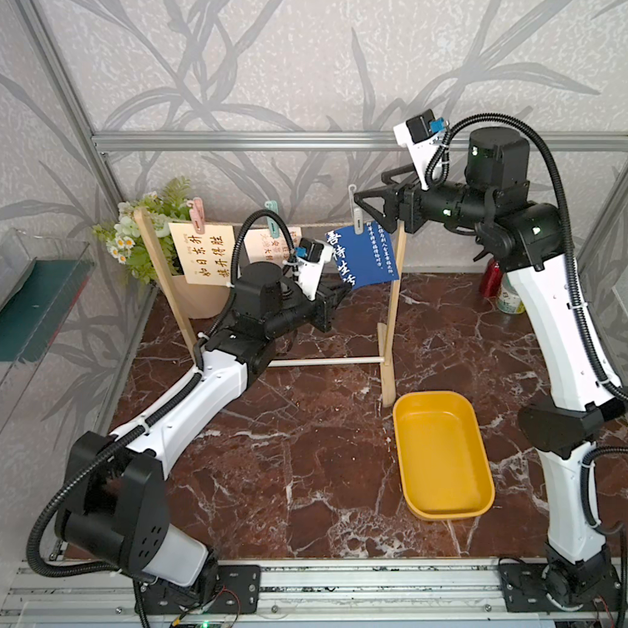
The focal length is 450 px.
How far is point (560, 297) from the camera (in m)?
0.51
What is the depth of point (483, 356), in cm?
105.8
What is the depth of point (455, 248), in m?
1.23
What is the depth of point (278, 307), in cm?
65.7
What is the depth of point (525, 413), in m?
0.58
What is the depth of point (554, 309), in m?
0.51
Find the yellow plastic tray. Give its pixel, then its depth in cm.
(441, 425), 94.5 cm
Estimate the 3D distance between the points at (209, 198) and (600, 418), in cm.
94.0
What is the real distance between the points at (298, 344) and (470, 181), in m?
0.64
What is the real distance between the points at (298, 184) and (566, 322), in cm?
74.1
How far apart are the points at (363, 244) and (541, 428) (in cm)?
37.4
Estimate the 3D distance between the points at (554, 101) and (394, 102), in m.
0.33
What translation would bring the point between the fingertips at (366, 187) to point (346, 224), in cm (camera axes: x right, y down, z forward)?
-3.0, 5.2, 2.5
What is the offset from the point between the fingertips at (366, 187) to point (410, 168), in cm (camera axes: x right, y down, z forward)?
6.4, -2.3, -1.3
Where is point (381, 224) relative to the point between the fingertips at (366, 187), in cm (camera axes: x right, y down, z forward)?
1.8, 6.4, -4.5
